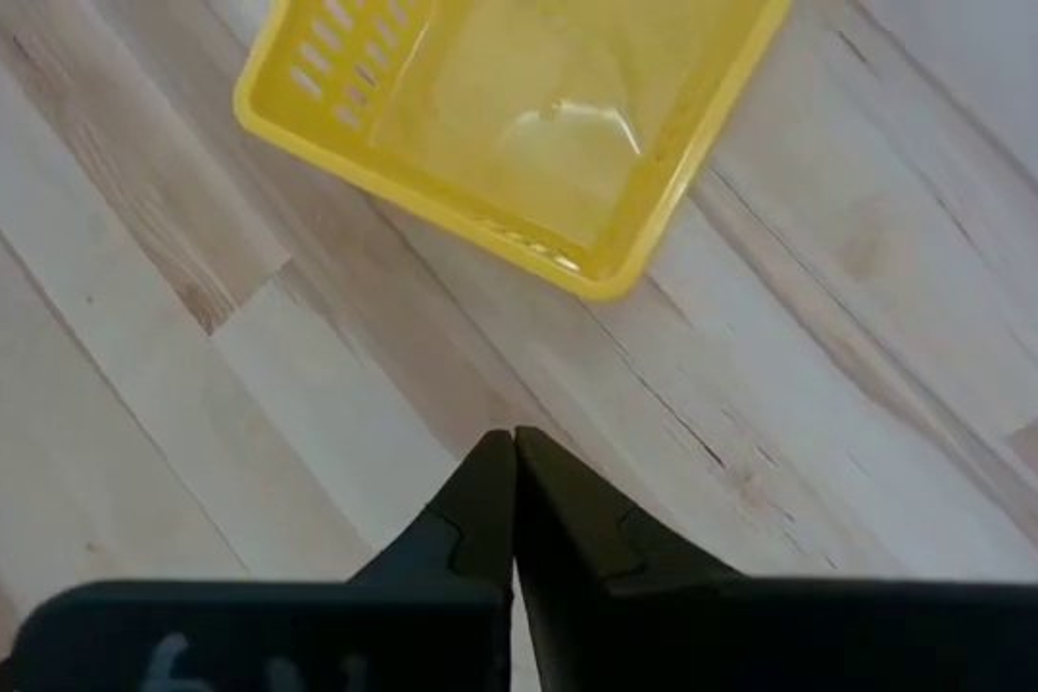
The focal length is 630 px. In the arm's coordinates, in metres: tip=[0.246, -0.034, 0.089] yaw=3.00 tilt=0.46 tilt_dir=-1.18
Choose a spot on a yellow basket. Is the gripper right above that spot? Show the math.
Yellow basket: pixel (518, 114)
Spot straight below the gripper: (558, 417)
Gap right in the picture ~ -0.013 m
Gap up in the picture ~ 0.099 m
Picture right, in the arm's axes = (cos(yaw), sin(yaw)) = (cos(3.00), sin(3.00)) = (-0.990, 0.141)
Picture up, in the arm's axes = (-sin(yaw), cos(yaw)) = (-0.141, -0.990)
Move = gap right * picture right + gap up * picture up = -0.013 * (-0.990, 0.141) + 0.099 * (-0.141, -0.990) = (-0.001, -0.100) m
Target = tip + move = (0.246, -0.034) + (-0.001, -0.100) = (0.245, -0.134) m
Length of the move = sqrt((-0.001)**2 + (-0.100)**2) = 0.100 m
Lined up (within 0.02 m)? 0.100 >= 0.02, so no
